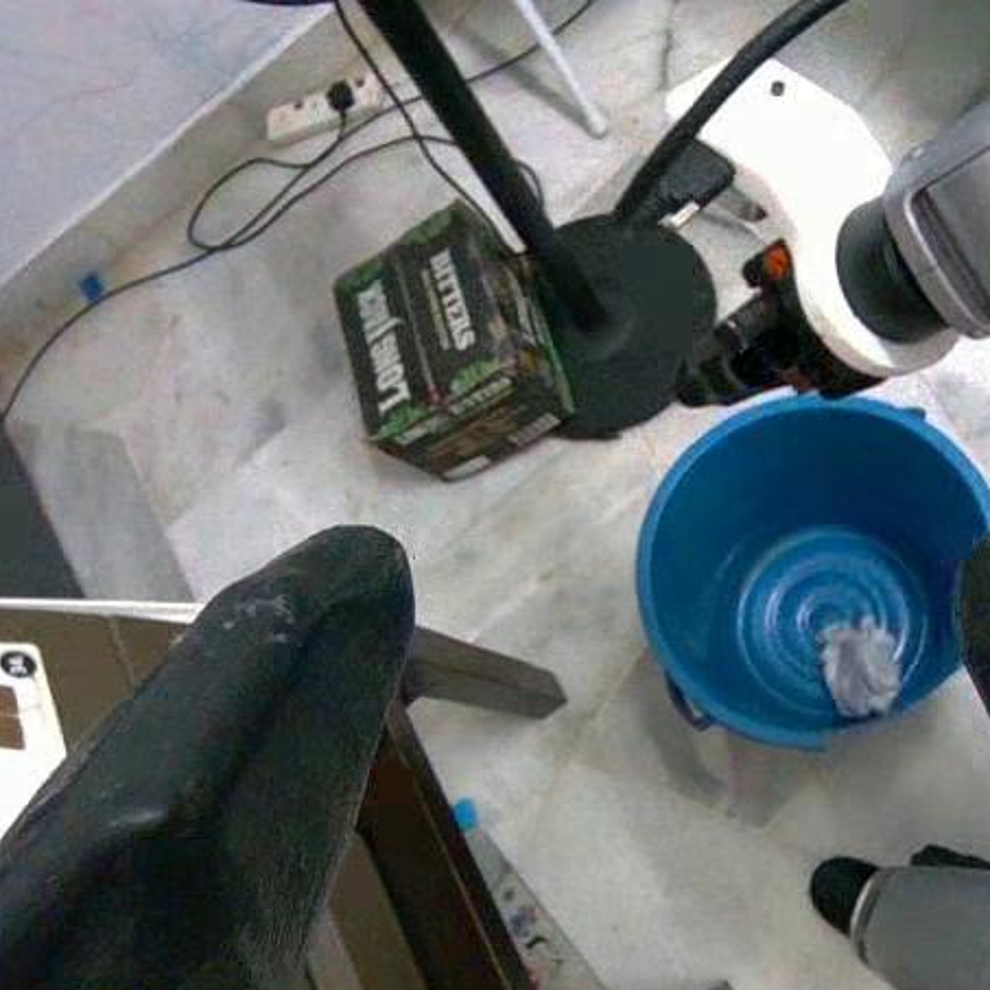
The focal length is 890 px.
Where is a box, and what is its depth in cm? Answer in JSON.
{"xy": [455, 361], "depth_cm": 89.9}
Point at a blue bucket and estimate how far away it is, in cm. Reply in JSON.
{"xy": [814, 514], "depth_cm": 84.9}
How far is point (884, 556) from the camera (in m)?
0.85
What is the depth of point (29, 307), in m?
1.24
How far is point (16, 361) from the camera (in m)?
1.25
